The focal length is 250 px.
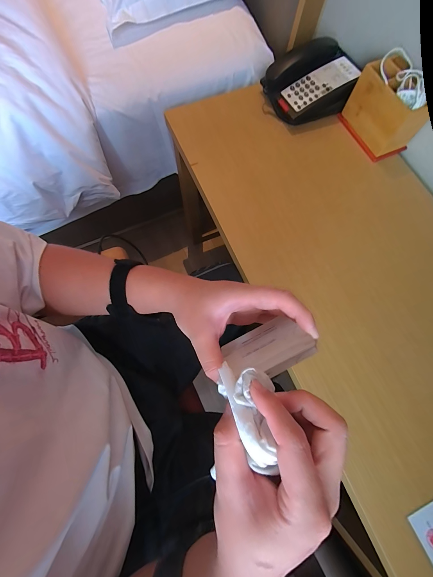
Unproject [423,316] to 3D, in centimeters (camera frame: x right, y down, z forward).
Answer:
(41.8, 5.7, 49.8)

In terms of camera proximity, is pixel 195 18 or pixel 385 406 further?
pixel 195 18

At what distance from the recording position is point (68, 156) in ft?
2.03

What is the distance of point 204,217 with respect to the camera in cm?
104.5

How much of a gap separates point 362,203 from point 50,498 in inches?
27.38

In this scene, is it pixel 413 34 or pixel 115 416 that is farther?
pixel 413 34

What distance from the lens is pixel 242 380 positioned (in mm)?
180

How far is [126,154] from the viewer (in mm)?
745

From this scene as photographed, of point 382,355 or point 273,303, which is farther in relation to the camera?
point 382,355

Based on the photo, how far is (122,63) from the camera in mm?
635

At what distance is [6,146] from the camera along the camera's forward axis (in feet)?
1.89

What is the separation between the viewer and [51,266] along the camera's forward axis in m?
0.29

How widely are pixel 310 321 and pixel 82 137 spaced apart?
711mm

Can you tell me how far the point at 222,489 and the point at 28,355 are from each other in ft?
0.69

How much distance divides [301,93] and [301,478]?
74.8cm

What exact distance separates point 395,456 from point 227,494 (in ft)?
1.38

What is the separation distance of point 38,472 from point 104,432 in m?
0.08

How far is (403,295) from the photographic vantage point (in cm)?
51.4

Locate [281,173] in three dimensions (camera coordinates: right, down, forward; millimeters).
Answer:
(161, -285, 611)

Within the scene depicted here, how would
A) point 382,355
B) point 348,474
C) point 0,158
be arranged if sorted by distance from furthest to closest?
point 0,158
point 382,355
point 348,474

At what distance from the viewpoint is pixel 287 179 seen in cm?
60.8

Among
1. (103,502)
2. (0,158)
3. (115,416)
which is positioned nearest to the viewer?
(103,502)

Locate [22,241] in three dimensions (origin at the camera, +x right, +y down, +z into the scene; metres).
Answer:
(-0.227, -0.054, 0.287)
